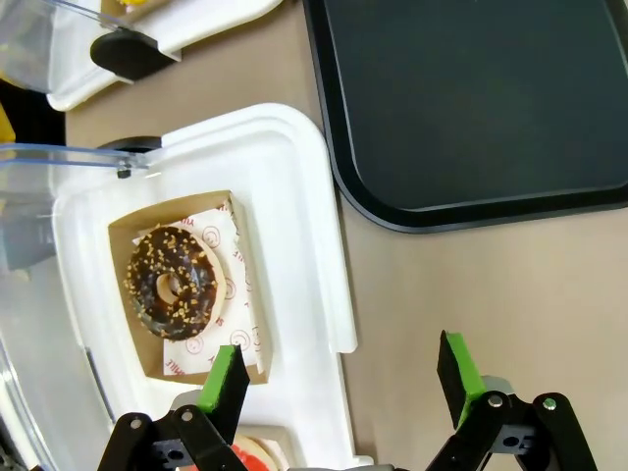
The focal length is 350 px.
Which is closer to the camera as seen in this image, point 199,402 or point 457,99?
point 199,402

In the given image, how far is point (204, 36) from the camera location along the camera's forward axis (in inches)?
9.58

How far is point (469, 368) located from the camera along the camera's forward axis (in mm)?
110

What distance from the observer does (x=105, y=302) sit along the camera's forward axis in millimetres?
329

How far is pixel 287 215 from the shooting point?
259 mm

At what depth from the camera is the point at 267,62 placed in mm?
253

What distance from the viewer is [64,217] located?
1.044 feet

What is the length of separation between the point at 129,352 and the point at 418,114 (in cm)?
35.5

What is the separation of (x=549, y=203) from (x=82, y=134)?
0.447m

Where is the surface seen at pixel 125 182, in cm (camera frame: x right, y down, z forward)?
(-18.2, -6.7, 29.0)

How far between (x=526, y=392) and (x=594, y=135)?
0.209m

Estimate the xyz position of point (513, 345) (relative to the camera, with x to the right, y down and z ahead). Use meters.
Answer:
(0.148, 0.071, 0.238)

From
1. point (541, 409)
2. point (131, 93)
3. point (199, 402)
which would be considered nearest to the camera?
point (541, 409)

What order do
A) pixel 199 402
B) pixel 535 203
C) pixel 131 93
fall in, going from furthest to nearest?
pixel 131 93 > pixel 535 203 > pixel 199 402

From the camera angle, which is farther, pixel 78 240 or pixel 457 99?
pixel 78 240

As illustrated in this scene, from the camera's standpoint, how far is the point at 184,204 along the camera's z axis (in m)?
0.258

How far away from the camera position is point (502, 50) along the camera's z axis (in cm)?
20.7

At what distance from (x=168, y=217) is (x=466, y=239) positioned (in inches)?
9.26

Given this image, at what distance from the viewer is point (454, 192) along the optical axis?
9.19 inches

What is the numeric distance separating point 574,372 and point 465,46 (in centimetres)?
26.9

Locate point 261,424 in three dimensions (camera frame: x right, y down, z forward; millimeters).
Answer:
(-55, 156, 297)

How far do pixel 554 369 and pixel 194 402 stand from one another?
10.45 inches
